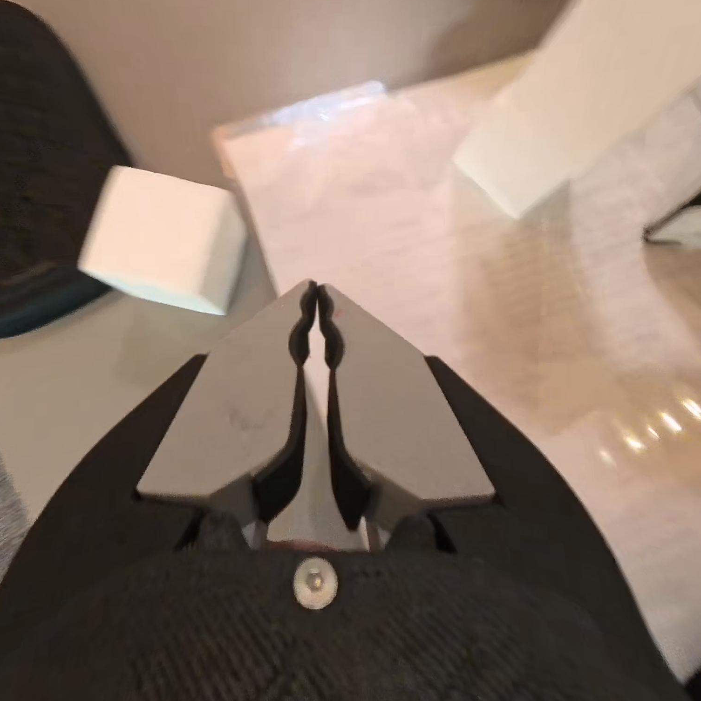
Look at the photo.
Depth estimate for the surface at column 445, row 465, please. (Unit: centimeters) Return JSON. Answer: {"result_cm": 7.3}
Estimate how far from the lens the surface at column 558, row 499 is. (Unit: centimeters) Return JSON. Answer: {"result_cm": 7.0}
Distance from camera: which is greater, the surface at column 593, row 366 or the surface at column 171, row 229? Return JSON. Answer: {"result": "surface at column 593, row 366"}
Looking at this photo, what's the depth of the surface at column 154, row 204? (Unit: centimeters) Return JSON. Answer: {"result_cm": 14.7}
